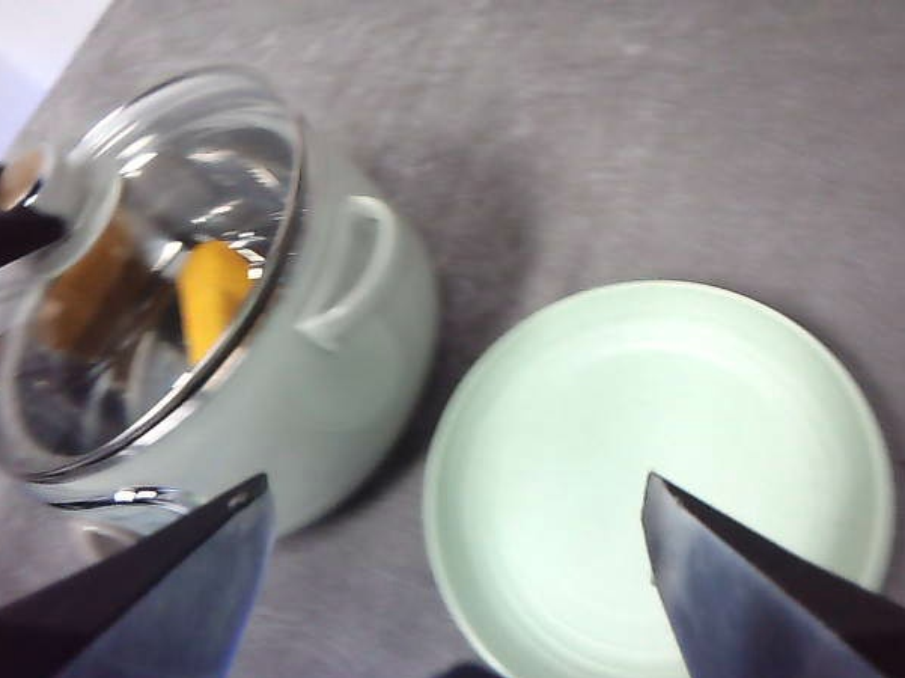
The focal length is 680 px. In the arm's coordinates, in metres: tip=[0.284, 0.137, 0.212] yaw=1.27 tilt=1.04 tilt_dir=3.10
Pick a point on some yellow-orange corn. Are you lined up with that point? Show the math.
Yellow-orange corn: at (210, 294)
Where the gripper would land, going straight down: (645, 675)
Error right in the picture: about -0.204 m
Error up in the picture: about 0.203 m
Picture right, in the arm's axes = (cos(yaw), sin(yaw)) = (cos(1.27), sin(1.27)) = (0.296, 0.955)
Picture up, in the arm's axes = (-sin(yaw), cos(yaw)) = (-0.955, 0.296)
Move = error right * picture right + error up * picture up = -0.204 * (0.296, 0.955) + 0.203 * (-0.955, 0.296) = (-0.254, -0.135) m
Goal = tip + move = (0.284, 0.137) + (-0.254, -0.135) = (0.030, 0.002) m
Length of the move = sqrt((-0.254)^2 + (-0.135)^2) = 0.288 m
Lined up (within 0.02 m)? 0.288 >= 0.02, so no
